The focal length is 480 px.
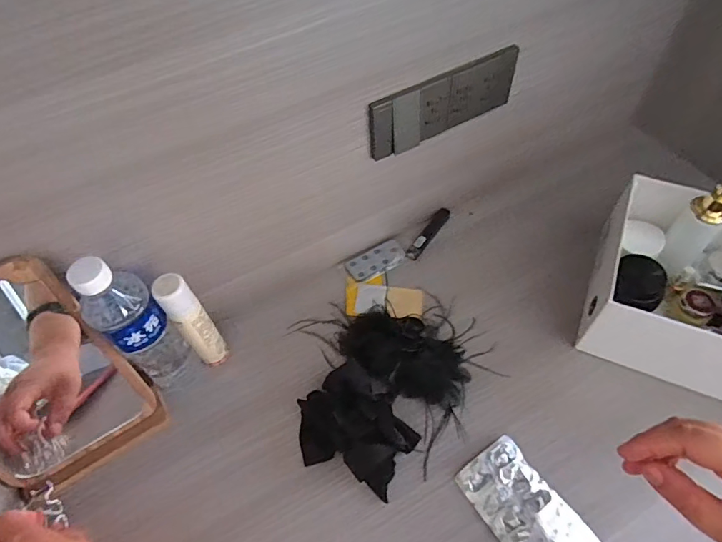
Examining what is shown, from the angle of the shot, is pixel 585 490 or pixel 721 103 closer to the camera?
pixel 585 490

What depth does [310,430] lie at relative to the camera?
540 mm

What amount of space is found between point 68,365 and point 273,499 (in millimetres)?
322

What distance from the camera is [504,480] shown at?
0.498 metres

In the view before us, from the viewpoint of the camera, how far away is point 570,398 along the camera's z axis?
1.806ft

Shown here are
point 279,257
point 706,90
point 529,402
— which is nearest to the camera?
point 529,402

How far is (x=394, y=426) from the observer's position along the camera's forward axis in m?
0.511

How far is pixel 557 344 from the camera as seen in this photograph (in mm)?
593

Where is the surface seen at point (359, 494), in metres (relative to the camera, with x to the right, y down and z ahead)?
(-0.001, 0.236, 0.502)

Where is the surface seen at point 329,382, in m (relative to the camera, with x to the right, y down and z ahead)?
(-0.036, 0.127, 0.542)

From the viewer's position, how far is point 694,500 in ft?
0.970

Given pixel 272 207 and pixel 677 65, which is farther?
pixel 677 65

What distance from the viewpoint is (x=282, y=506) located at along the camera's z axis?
0.507 m

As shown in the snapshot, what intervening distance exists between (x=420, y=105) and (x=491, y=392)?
0.344m

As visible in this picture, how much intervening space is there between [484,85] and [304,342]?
1.239 feet

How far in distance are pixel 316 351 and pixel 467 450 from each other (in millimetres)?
212

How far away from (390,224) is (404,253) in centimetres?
5.0

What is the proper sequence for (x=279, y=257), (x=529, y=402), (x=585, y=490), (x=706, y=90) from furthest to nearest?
(x=706, y=90), (x=279, y=257), (x=529, y=402), (x=585, y=490)

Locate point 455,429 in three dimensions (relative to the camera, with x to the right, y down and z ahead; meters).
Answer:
(0.107, 0.180, 0.540)

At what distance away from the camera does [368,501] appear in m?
0.498

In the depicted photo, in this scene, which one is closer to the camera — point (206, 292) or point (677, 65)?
point (206, 292)

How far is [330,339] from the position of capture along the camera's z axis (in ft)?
1.973

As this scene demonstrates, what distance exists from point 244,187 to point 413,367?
0.295 metres
